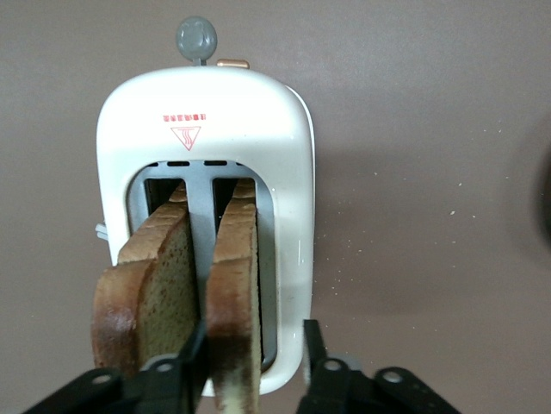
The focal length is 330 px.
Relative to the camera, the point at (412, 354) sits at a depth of 39.9 cm.
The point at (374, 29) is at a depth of 30.4 cm.
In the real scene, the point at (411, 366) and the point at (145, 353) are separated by 36.2 cm, point to point.
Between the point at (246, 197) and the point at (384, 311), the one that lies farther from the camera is the point at (384, 311).
